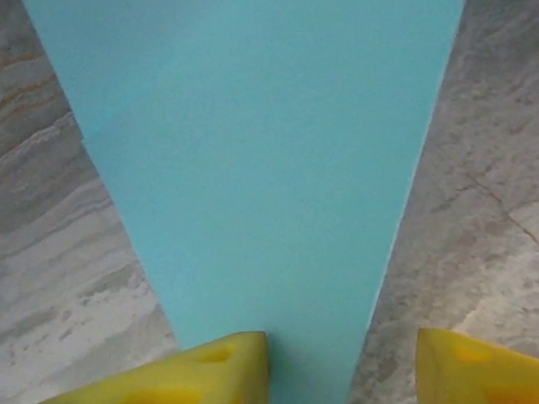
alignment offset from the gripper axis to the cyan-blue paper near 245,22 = Left 21 mm, up 54 mm.
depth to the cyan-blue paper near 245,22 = 109 mm.
